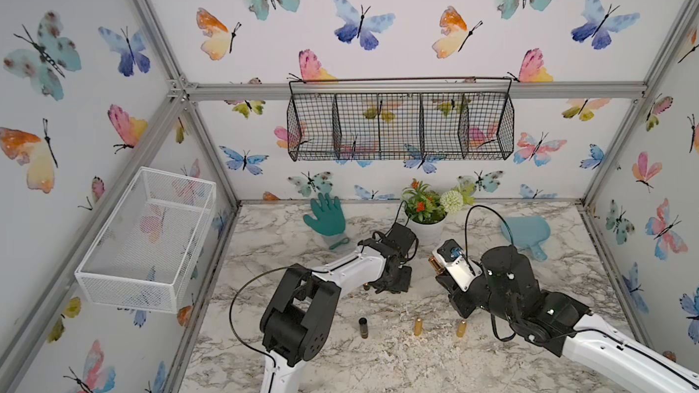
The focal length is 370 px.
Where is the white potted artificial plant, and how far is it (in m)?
(417, 198), 1.007 m
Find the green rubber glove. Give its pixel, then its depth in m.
(329, 223), 1.184 m
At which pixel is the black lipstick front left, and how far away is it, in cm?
(364, 330), 91.3 cm
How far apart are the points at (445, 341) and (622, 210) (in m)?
0.669
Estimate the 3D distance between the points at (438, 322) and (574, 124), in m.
0.666
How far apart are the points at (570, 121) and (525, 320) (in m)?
0.730
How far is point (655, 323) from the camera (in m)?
0.984
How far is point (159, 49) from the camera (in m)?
0.857
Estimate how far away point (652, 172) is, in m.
0.970
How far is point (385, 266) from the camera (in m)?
0.749
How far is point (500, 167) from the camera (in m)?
1.182
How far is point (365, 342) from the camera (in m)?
0.930
